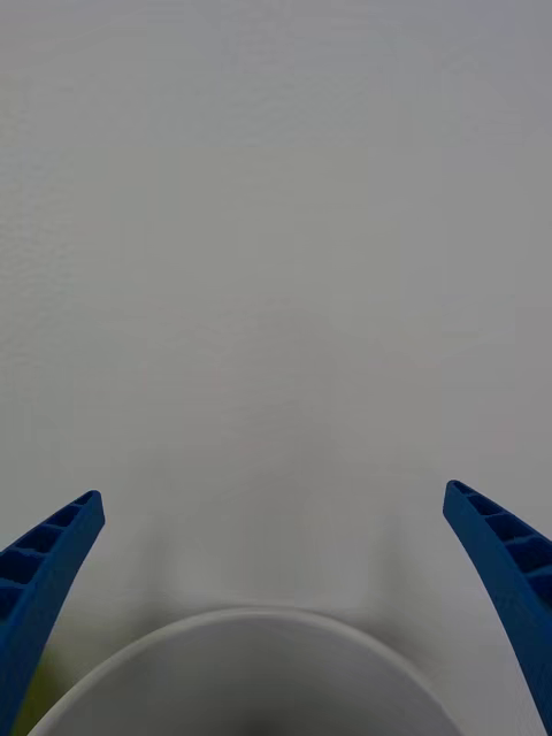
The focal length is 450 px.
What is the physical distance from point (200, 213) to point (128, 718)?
0.817 ft

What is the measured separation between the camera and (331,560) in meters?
0.233

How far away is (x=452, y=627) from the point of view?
0.243 m

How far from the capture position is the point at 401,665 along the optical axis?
22.0 cm

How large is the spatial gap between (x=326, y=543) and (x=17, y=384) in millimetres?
176

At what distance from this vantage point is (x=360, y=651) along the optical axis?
0.230 metres

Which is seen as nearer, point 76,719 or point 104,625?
point 76,719

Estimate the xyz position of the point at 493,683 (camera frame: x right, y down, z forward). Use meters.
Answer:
(0.129, 0.181, 0.258)

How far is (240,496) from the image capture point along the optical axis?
23.0 cm

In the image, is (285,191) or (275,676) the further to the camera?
(275,676)

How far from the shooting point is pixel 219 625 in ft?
0.791

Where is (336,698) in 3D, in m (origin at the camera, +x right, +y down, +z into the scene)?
(0.035, 0.175, 0.238)

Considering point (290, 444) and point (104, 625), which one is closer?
point (290, 444)

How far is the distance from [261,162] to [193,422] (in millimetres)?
128

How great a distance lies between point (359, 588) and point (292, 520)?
53 mm

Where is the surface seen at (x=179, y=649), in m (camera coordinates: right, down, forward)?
(-0.048, 0.146, 0.235)

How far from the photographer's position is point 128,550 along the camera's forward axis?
9.52 inches

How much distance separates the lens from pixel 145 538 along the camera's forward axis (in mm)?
239

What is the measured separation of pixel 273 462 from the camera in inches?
8.91

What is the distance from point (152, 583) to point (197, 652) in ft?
0.141

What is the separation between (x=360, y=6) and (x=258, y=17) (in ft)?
0.148
